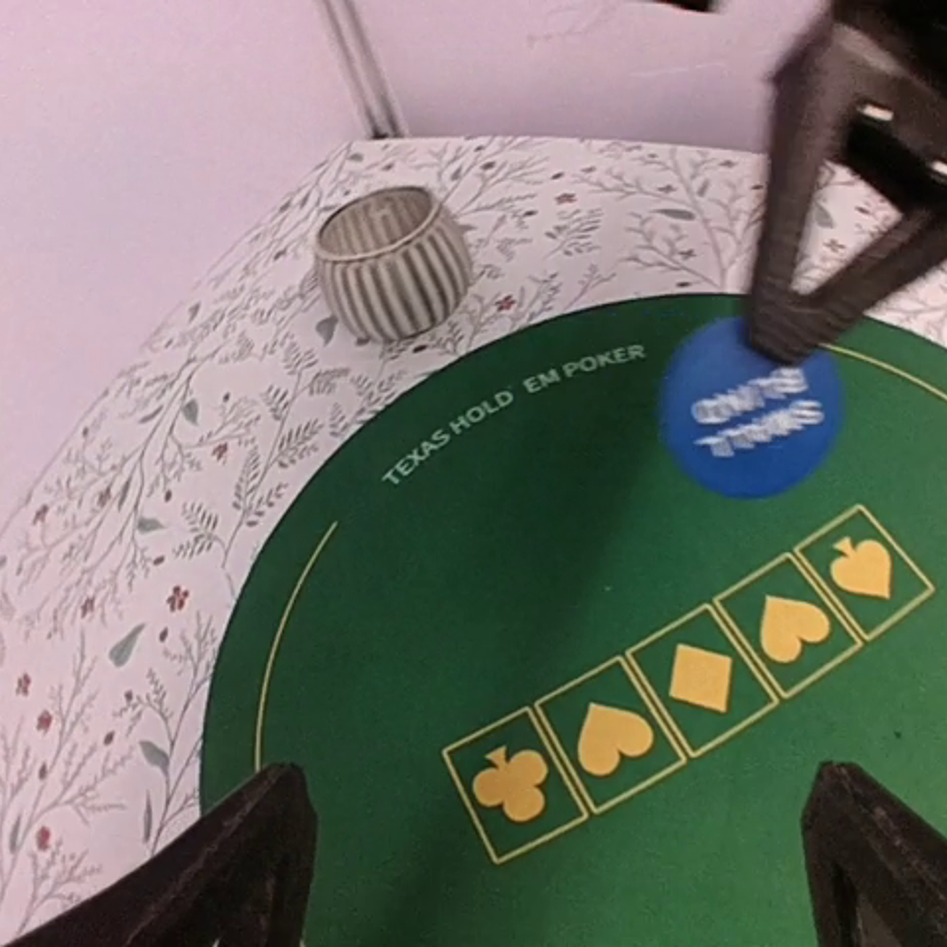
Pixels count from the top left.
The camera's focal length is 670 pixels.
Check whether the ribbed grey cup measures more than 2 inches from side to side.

yep

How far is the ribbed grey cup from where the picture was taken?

14 inches

